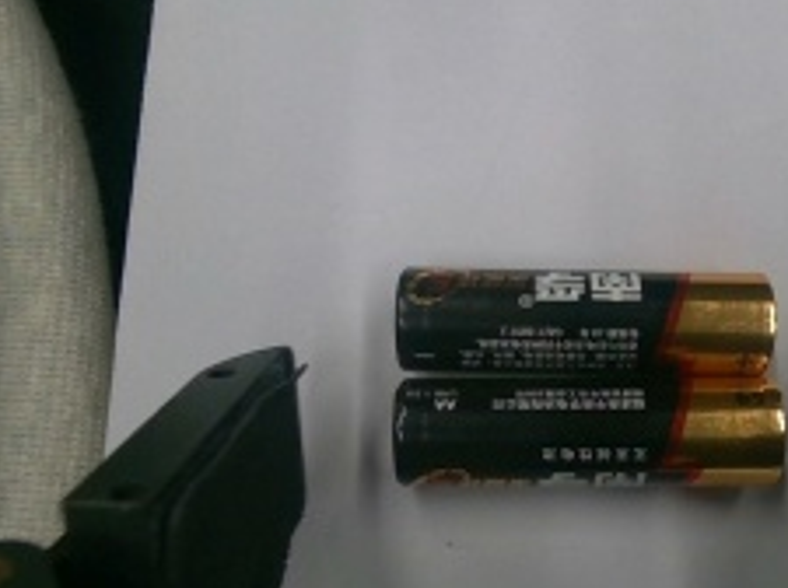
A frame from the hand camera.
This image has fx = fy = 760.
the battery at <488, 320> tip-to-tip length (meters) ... 0.05
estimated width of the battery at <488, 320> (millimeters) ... 13
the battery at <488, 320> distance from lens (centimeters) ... 10
